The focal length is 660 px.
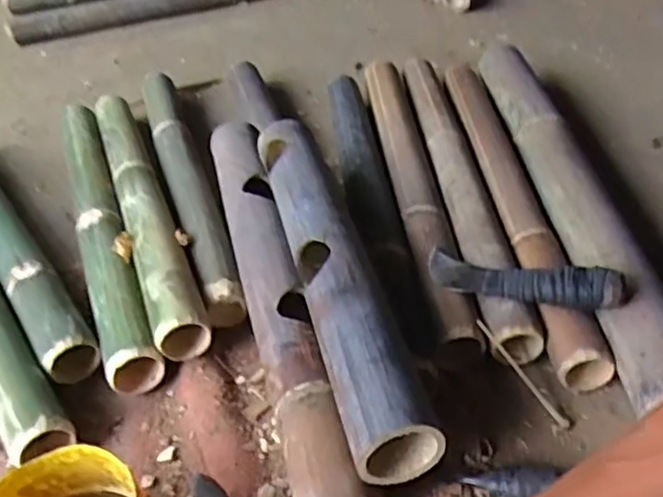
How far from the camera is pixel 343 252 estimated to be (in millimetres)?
670

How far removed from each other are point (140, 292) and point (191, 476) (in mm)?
218

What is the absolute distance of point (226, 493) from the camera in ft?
2.060

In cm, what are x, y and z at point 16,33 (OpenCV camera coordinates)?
(-70.6, -48.2, 150.5)

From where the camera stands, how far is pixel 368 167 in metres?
0.909

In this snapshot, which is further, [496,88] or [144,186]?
[496,88]

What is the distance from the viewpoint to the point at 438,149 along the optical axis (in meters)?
0.928

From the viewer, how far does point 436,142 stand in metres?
0.938

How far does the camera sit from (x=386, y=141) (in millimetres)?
983

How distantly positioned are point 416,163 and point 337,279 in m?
0.326

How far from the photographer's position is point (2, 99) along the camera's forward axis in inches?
52.90

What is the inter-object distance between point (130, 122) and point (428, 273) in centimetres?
61.9

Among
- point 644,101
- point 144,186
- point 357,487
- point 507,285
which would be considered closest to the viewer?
point 357,487

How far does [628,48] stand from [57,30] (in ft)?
4.004

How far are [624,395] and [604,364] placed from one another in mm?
39

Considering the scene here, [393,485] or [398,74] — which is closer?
[393,485]

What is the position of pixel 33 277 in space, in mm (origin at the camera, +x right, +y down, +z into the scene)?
(-352, 34, 796)

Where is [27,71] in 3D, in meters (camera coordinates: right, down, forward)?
(-0.651, -0.380, 1.441)

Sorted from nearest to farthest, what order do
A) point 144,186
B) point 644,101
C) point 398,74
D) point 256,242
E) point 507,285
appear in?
1. point 507,285
2. point 256,242
3. point 144,186
4. point 644,101
5. point 398,74

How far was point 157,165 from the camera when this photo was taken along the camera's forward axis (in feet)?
3.201

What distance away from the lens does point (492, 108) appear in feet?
3.427

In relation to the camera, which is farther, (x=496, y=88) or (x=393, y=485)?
(x=496, y=88)

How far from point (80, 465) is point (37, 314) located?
0.226m
